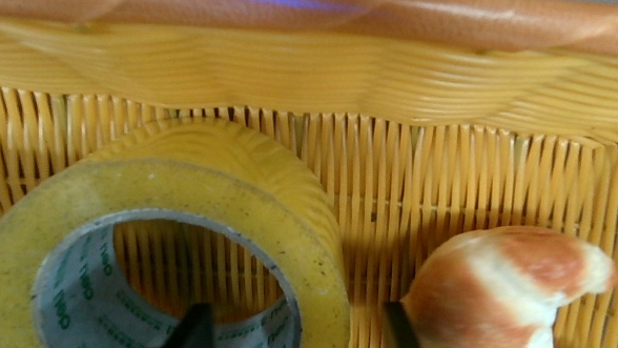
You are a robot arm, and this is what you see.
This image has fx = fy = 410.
jaw tip to the yellow basket located at column 447, row 111 distance: 10cm
hand lateral shift for the tape located at column 64, row 308: Left by 8cm
